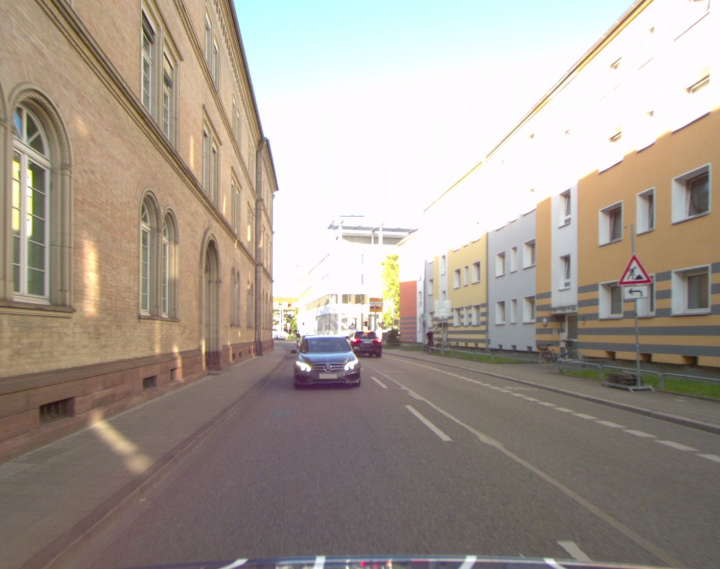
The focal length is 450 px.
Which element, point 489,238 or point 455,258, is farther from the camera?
point 455,258

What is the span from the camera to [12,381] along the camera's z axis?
15.7ft

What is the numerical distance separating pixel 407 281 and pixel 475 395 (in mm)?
41095

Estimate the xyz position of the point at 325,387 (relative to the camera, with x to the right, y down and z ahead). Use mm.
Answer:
(-963, 2695, 11321)

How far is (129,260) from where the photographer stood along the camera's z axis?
8.33m

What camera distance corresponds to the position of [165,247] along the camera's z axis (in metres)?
11.2

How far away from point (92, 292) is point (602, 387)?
13.0m

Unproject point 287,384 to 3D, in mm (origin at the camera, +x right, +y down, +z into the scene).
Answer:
(-2404, 3242, 14026)

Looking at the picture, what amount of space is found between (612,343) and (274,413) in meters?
13.4

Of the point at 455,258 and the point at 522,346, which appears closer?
the point at 522,346

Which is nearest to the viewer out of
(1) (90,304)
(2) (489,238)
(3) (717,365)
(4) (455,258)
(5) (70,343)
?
(5) (70,343)

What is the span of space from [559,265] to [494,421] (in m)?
14.4

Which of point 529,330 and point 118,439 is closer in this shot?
point 118,439

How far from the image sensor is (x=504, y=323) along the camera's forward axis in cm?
2667

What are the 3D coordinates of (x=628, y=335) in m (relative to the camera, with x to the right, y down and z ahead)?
(9.05, 1.82, 16.00)

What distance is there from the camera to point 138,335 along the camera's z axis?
28.4 ft

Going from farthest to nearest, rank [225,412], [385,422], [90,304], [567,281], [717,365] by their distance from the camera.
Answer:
[567,281] → [717,365] → [225,412] → [385,422] → [90,304]

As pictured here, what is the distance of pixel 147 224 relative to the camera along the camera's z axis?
997 cm

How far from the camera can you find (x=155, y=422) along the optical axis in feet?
24.1

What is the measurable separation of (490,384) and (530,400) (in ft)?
10.7

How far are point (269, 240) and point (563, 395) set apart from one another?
26.4m

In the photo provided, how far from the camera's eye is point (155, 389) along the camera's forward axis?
367 inches

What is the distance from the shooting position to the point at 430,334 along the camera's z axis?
33788 mm
